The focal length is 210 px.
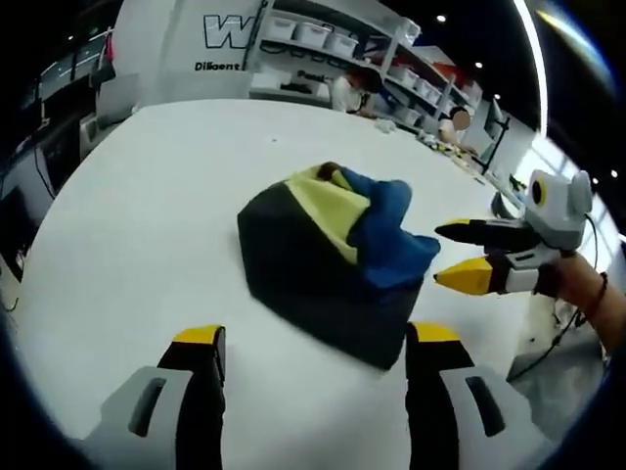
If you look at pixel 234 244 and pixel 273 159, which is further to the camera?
pixel 273 159

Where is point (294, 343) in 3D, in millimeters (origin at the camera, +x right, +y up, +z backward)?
(-17, -82, -140)

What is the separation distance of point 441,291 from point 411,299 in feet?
0.252

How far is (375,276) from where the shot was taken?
0.174 m

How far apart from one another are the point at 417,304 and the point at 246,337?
0.172 m

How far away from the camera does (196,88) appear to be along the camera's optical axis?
667mm

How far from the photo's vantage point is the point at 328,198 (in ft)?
0.628

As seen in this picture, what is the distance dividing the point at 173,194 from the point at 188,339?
0.209 m

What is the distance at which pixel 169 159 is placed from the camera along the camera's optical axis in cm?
27.0

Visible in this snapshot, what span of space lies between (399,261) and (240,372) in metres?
0.170

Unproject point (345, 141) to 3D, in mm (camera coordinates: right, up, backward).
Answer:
(79, 265, -547)

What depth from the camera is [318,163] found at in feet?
1.247

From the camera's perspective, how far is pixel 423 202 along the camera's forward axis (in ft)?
1.295

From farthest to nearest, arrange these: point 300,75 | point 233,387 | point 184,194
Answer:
point 300,75
point 184,194
point 233,387

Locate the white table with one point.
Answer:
(127, 196)

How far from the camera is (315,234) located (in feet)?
0.543

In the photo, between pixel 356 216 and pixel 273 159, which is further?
pixel 273 159

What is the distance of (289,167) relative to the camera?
1.094 feet
